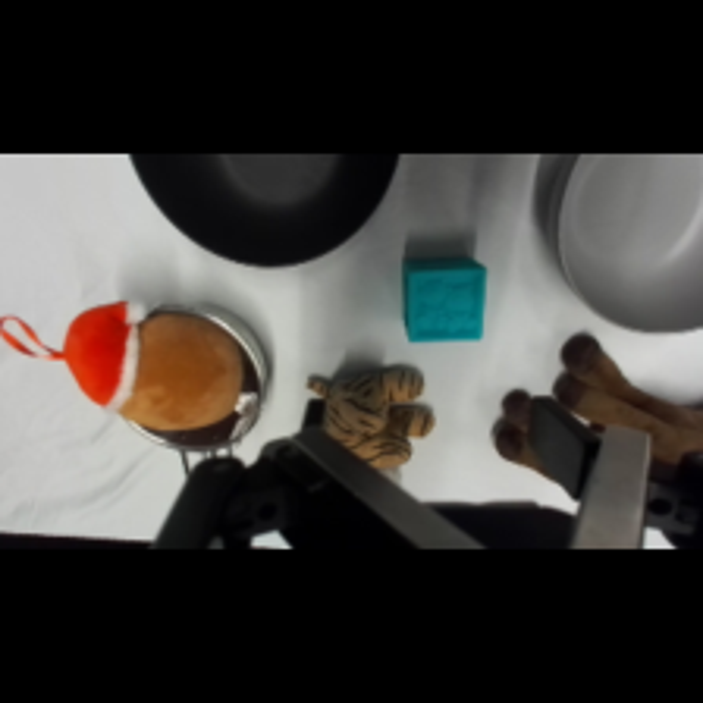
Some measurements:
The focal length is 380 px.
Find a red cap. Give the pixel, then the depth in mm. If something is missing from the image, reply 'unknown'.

column 95, row 356, 262 millimeters

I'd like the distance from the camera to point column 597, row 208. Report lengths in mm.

303 millimeters or so.

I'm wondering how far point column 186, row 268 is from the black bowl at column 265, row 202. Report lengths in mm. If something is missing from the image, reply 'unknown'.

I'd say 91 millimeters.

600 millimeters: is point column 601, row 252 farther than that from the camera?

no

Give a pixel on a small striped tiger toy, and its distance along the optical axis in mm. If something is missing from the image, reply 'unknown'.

column 371, row 412, 308 millimeters

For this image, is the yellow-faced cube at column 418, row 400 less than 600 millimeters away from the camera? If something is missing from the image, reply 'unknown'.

unknown

